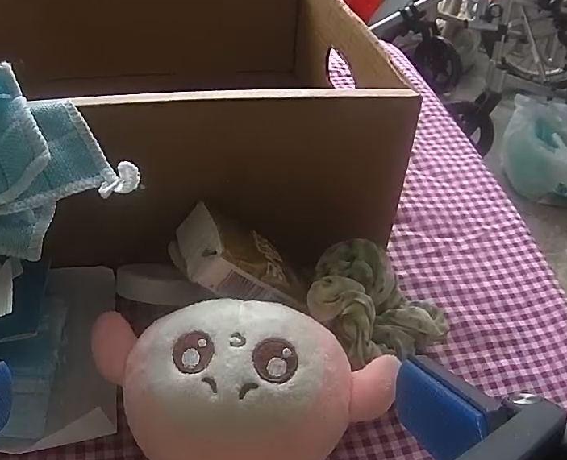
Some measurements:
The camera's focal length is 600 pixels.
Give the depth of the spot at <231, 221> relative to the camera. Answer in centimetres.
The camera sees the spot at <231, 221> at a depth of 29.6 centimetres.

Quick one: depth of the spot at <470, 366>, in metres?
The camera is separated from the spot at <470, 366> by 0.313 metres.

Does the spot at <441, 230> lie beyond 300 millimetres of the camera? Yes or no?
Yes

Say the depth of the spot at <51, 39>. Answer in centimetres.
Measured from the camera, the spot at <51, 39> is 48.7 centimetres away.

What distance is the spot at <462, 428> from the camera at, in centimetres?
The z-distance from the camera to the spot at <462, 428> is 10.5 centimetres.

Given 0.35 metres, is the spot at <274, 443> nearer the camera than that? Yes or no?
Yes

